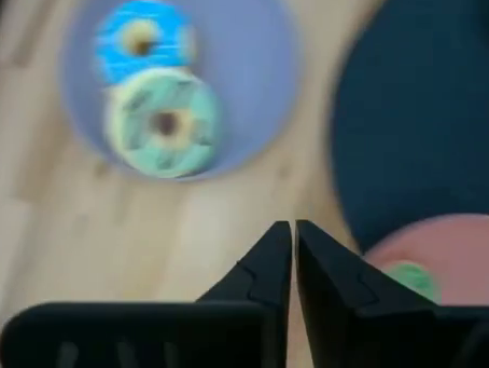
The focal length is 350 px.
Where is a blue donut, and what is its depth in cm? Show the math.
Location: (123, 64)
Edge pixels: (97, 49), (189, 25)
Apparent size = √((189 - 97)² + (49 - 25)²) = 95 px
Real size ≈ 7.7 cm
Depth = focal length · real size / apparent size = 350 · 7.7 / 95 = 28.4 cm
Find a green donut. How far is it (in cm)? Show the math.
Location: (164, 113)
Edge pixels: (107, 123), (220, 123)
Apparent size = 220 - 107 = 113 px
Real size ≈ 8.5 cm
Depth = focal length · real size / apparent size = 350 · 8.5 / 113 = 26.3 cm
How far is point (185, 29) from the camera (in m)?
0.286
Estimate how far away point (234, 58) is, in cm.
30.1
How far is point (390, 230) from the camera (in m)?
0.283
